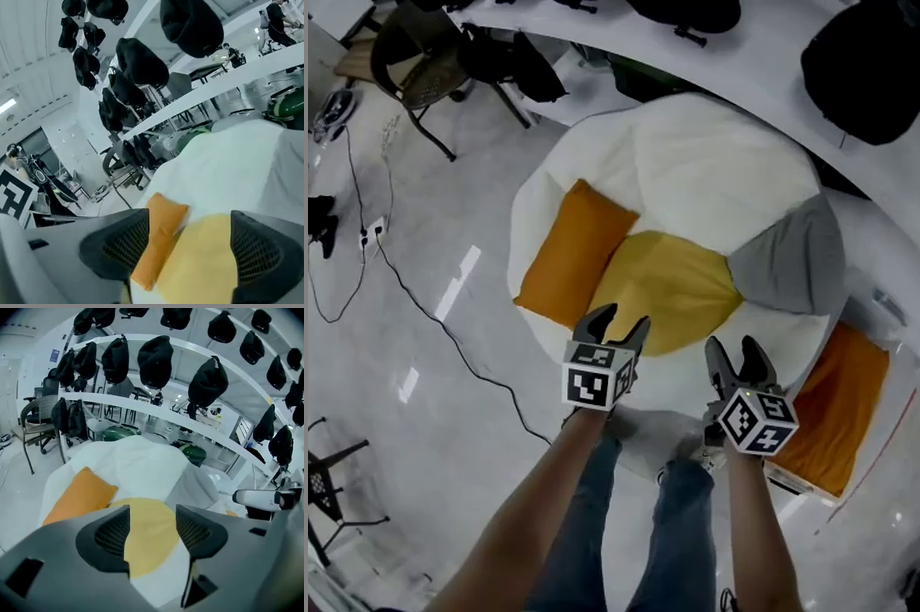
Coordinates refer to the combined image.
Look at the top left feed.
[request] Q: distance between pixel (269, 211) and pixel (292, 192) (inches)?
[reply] 3.6 inches
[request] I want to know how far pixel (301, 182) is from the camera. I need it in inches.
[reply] 6.4 inches
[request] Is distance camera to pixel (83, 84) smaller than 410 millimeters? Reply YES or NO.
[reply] NO
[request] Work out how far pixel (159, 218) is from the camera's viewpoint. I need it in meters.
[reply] 0.452 meters
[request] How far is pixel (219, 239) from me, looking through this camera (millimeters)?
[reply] 309 millimeters
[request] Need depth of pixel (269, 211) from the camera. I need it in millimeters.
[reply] 232 millimeters
